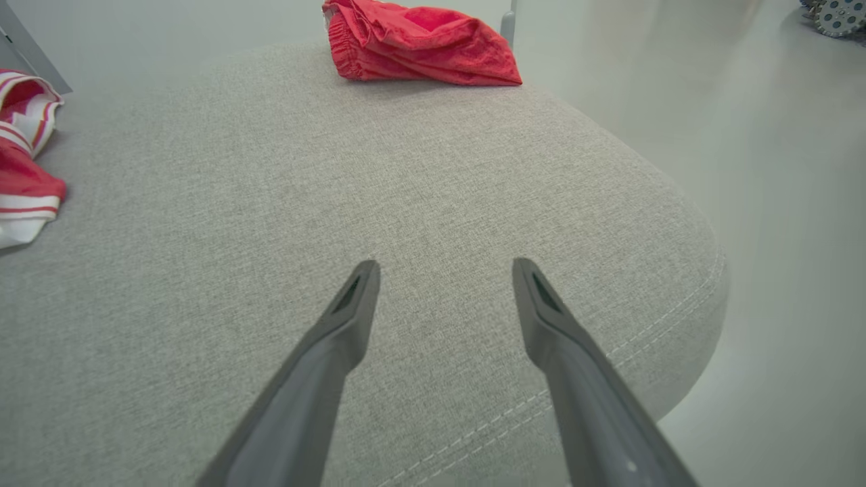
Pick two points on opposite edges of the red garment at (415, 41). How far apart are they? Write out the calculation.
Real span ≈ 15.4 cm
Opposite edges: (329, 38), (508, 46)
Span in pixels = √((508 - 329)² + (46 - 38)²) = 179 px
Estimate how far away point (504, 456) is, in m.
0.15
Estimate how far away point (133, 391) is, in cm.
13.9
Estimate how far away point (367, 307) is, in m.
0.09
